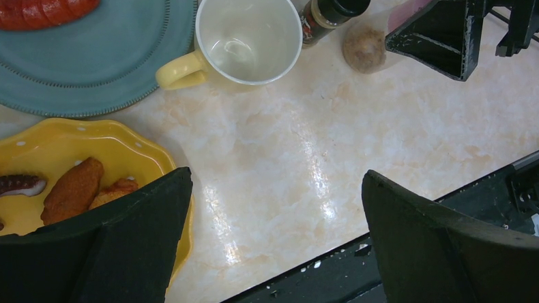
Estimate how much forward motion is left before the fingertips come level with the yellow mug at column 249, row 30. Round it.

About 0.18m.

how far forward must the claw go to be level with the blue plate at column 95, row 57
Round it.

About 0.15m.

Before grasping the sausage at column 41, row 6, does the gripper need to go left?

Yes.

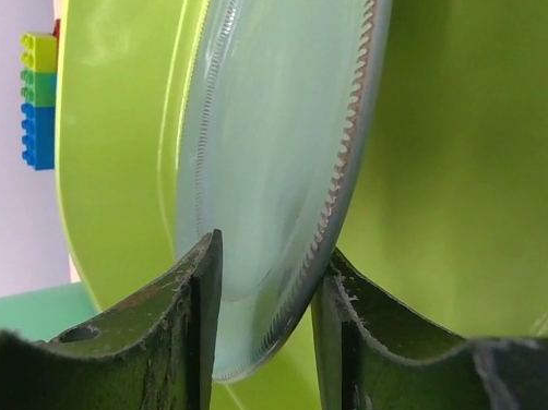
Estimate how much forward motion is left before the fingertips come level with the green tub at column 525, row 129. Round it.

About 0.03m.

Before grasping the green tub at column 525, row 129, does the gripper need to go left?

No.

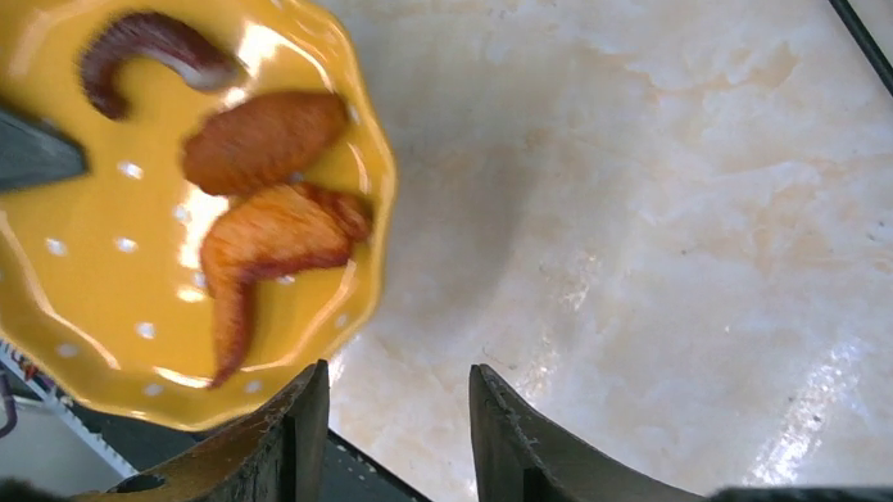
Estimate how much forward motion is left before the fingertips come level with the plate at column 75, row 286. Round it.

About 0.08m.

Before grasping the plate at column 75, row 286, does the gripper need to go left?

Yes.

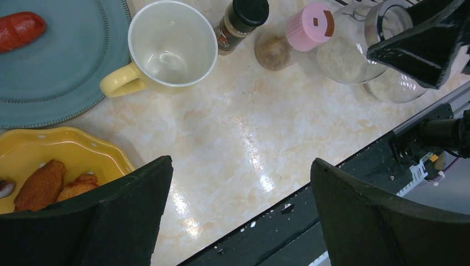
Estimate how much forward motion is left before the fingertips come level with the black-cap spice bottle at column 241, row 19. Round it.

About 0.16m.

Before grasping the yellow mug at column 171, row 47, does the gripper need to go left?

Yes.

